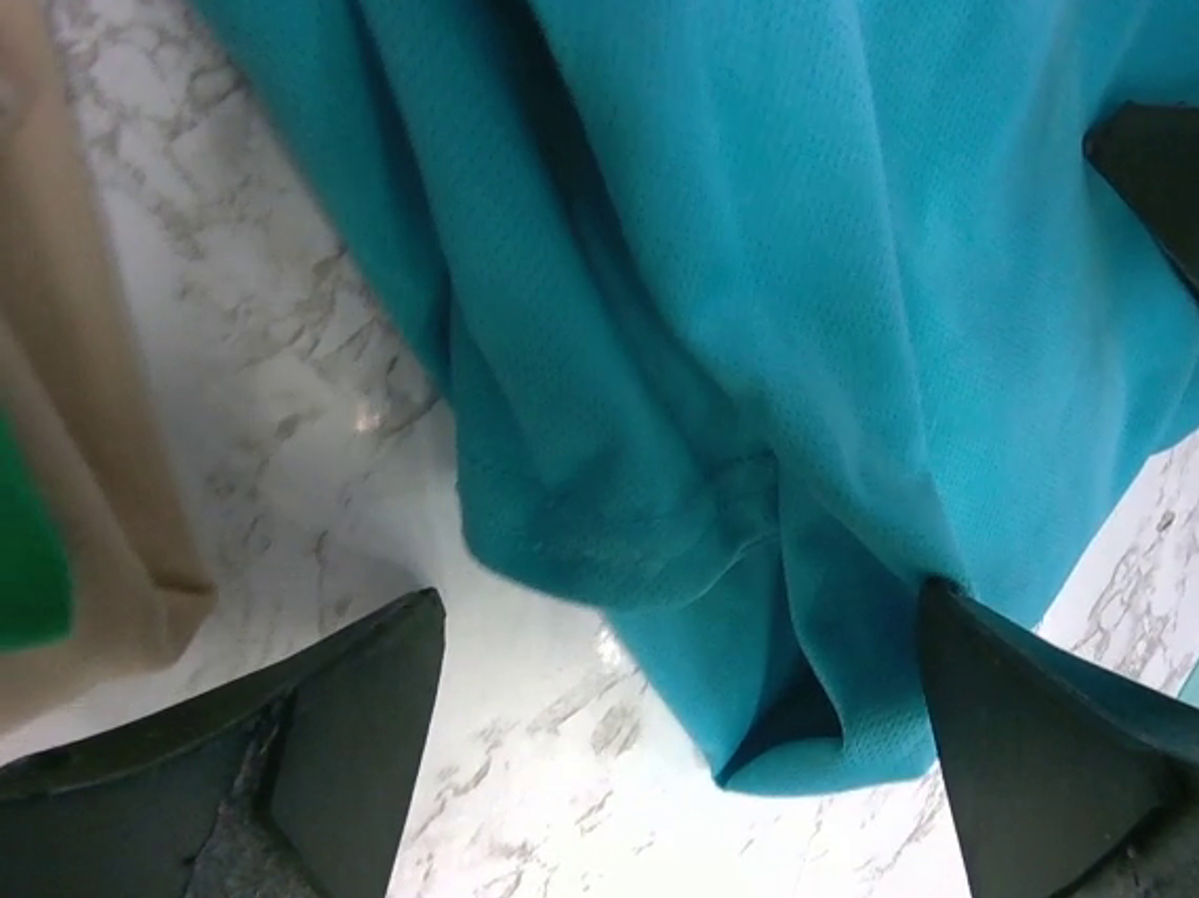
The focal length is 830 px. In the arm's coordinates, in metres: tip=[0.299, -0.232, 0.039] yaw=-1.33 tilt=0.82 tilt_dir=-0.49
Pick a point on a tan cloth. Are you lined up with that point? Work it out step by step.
Tan cloth: at (72, 383)
Where the gripper would land if lowered straight down: (675, 611)
Error right in the image ≈ -0.081 m
Error up in the image ≈ 0.047 m
Image right, in the arm's axes = (cos(yaw), sin(yaw)) = (cos(-1.33), sin(-1.33)) = (0.238, -0.971)
Image up, in the arm's axes = (-sin(yaw), cos(yaw)) = (0.971, 0.238)
Move = error right × image right + error up × image up = -0.081 × (0.238, -0.971) + 0.047 × (0.971, 0.238) = (0.026, 0.090) m
Target = tip + move = (0.299, -0.232) + (0.026, 0.090) = (0.325, -0.142) m
Distance to move = √(0.026² + 0.090²) = 0.094 m
Lined up (within 0.02 m)? 0.094 ≥ 0.02, so no
